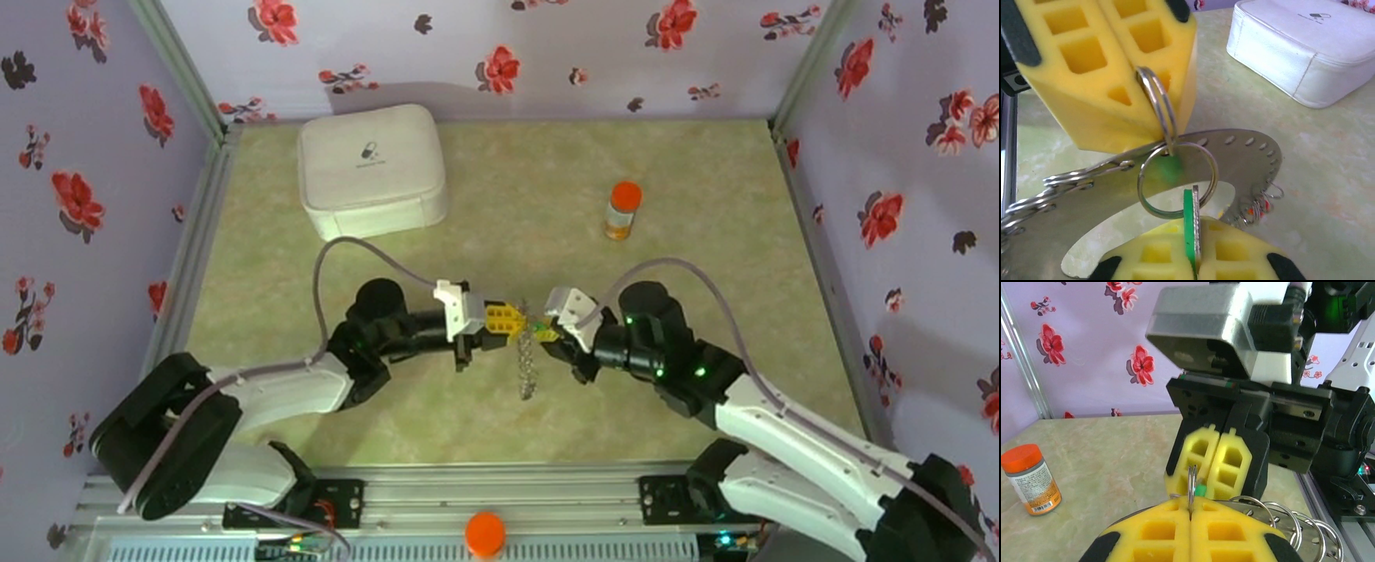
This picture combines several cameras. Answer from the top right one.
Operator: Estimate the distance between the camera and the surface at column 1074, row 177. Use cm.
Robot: About 6.6 cm from the camera.
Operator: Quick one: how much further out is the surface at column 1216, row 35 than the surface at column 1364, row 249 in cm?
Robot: It's 30.0 cm deeper.
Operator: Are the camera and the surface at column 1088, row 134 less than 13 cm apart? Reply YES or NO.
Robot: YES
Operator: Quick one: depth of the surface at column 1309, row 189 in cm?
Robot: That's 29.4 cm.
